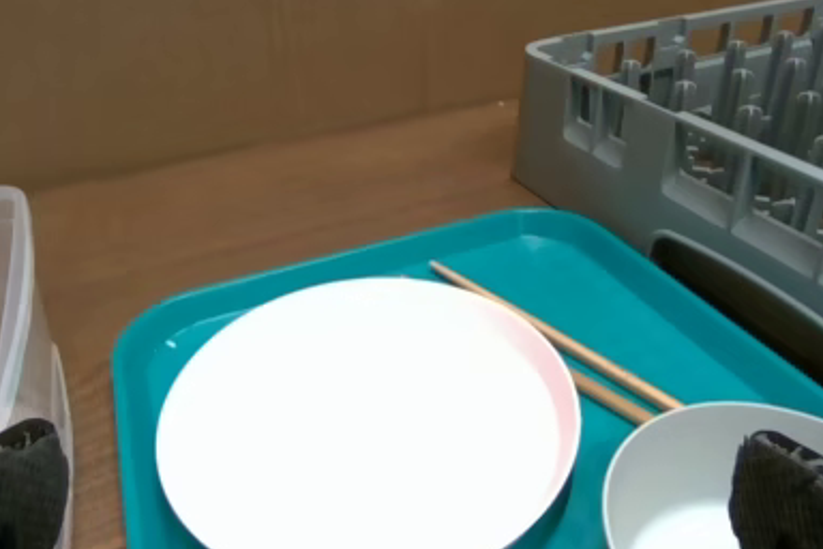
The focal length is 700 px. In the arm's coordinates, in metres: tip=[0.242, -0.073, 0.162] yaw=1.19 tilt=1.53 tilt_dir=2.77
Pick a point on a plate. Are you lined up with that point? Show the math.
Plate: at (369, 423)
Spot straight below the gripper: below the image
Gap right in the image ≈ -0.020 m
Gap up in the image ≈ 0.171 m
Image right, in the arm's axes = (cos(yaw), sin(yaw)) = (cos(1.19), sin(1.19)) = (0.372, 0.928)
Image up, in the arm's axes = (-sin(yaw), cos(yaw)) = (-0.928, 0.372)
Move = gap right × image right + gap up × image up = -0.020 × (0.372, 0.928) + 0.171 × (-0.928, 0.372) = (-0.166, 0.045) m
Target = tip + move = (0.242, -0.073) + (-0.166, 0.045) = (0.076, -0.028) m
Length of the move = √((-0.166)² + 0.045²) = 0.172 m
Lined up (within 0.02 m)? 0.172 ≥ 0.02, so no
